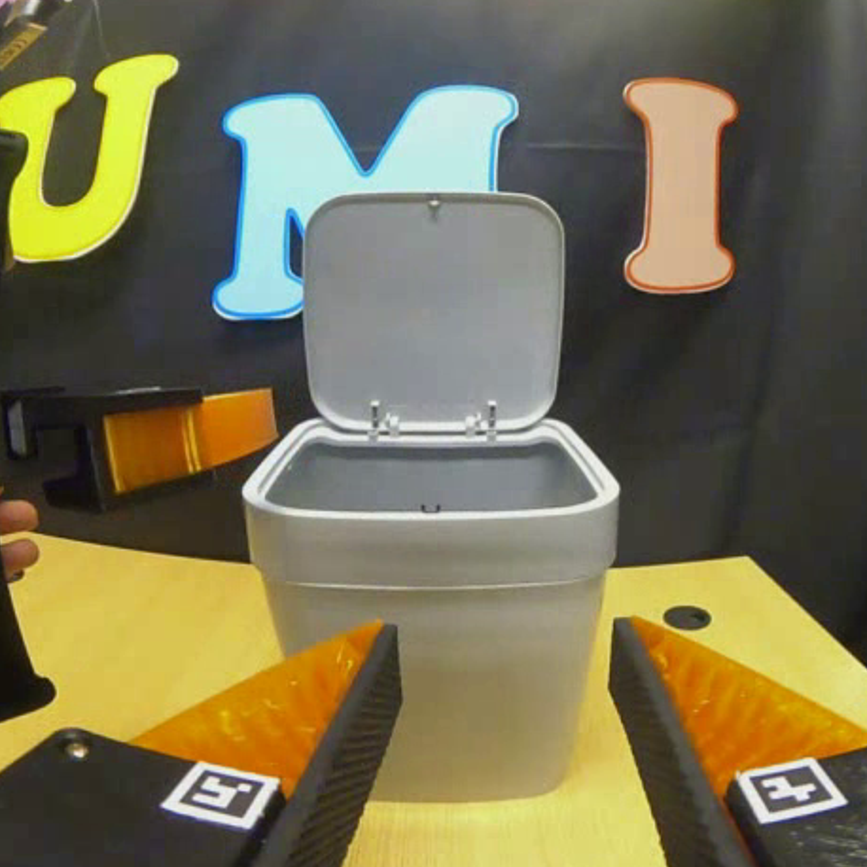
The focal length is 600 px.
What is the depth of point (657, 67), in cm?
64.1
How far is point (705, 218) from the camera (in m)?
0.687
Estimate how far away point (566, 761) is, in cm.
33.6
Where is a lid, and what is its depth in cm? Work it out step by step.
Position in the image: (434, 265)
Edge pixels: (303, 313), (561, 313)
Size in pixels = 561 − 303 = 258 px
Actual size ≈ 19.3 cm
Depth = focal length × actual size / size in pixels = 600 × 19.3 / 258 = 44.9 cm
